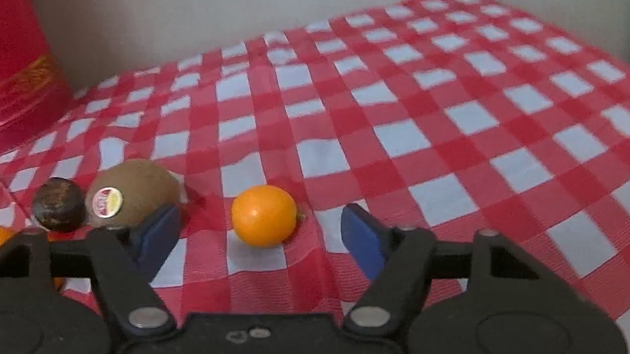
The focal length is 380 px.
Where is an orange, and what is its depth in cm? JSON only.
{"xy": [263, 212], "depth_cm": 17.6}
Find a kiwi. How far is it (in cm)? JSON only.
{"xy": [131, 189], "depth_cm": 19.3}
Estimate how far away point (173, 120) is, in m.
0.326
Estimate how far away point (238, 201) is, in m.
0.185
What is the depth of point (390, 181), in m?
0.206
